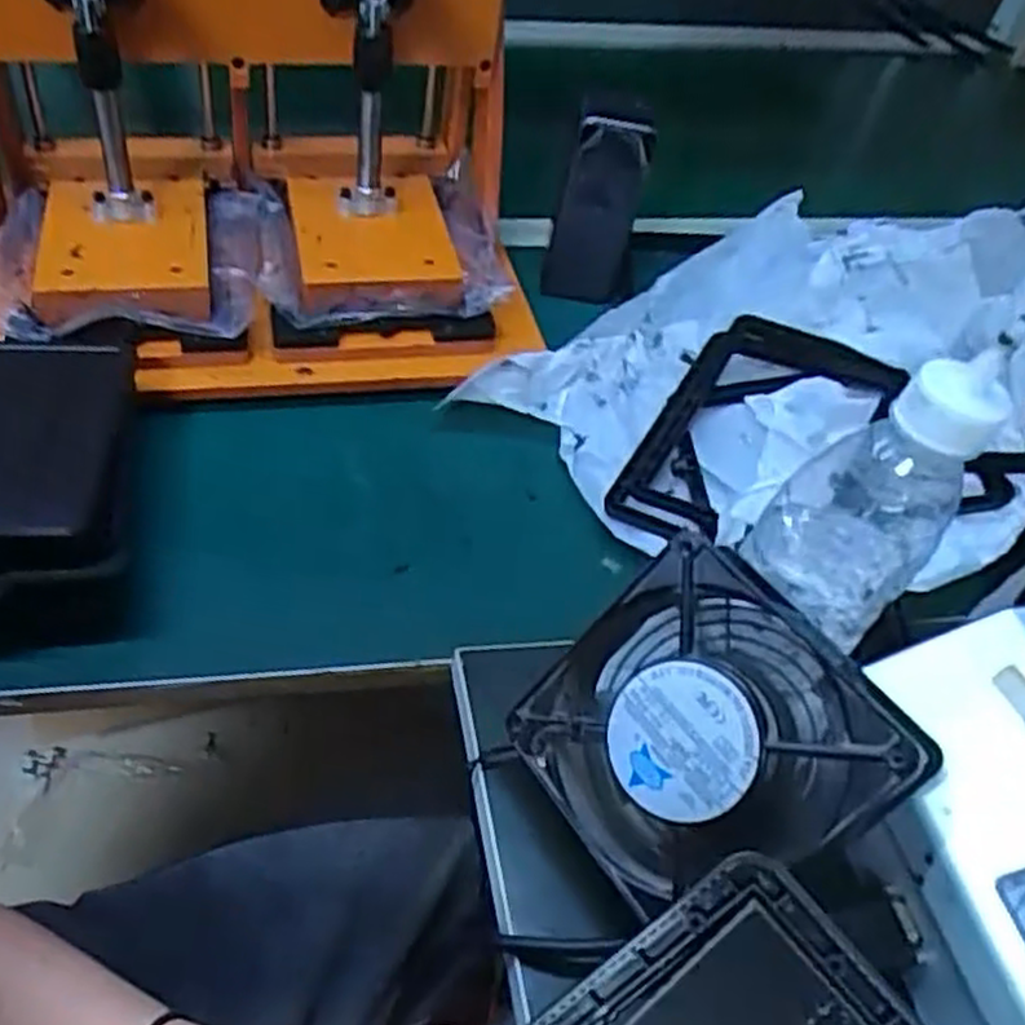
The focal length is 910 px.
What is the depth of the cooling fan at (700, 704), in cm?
36.0
